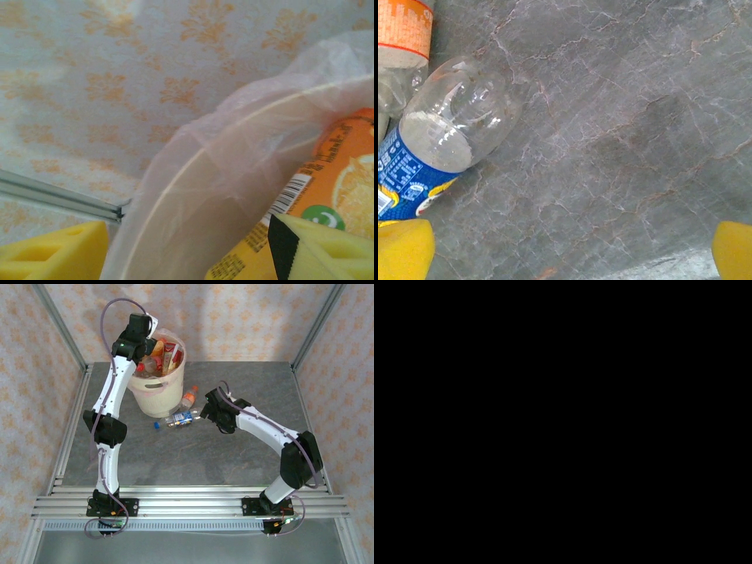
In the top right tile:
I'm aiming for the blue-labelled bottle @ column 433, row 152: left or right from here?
Left.
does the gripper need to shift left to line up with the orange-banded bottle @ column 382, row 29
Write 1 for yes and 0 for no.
1
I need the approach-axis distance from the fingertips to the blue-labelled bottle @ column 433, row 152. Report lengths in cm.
Roughly 8.7 centimeters.
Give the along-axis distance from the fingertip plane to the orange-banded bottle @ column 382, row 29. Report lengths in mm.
Roughly 136 millimeters.
